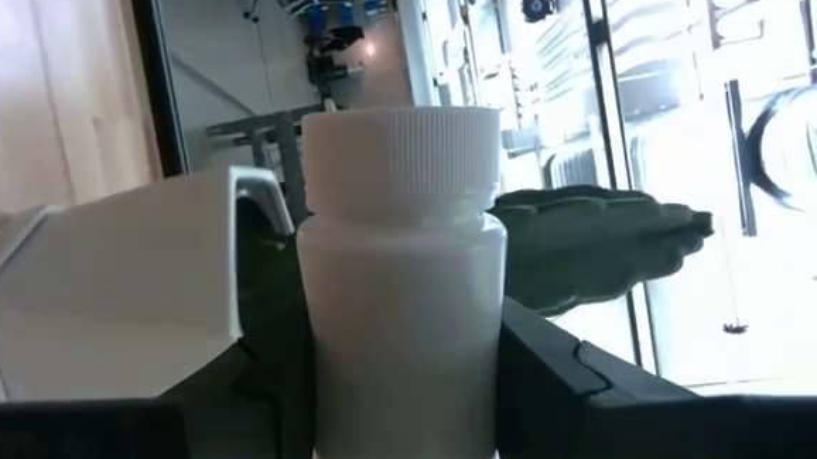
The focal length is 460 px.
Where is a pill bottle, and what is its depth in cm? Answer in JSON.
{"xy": [402, 297], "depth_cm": 7.1}
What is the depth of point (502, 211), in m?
0.222
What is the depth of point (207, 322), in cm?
17.2
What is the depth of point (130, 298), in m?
0.182
